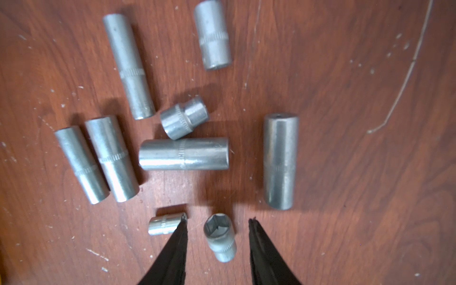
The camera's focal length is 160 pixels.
alignment offset from the tool axis to the short socket at (220, 240) - left: 0.1 centimeters / down: 0.2 centimeters
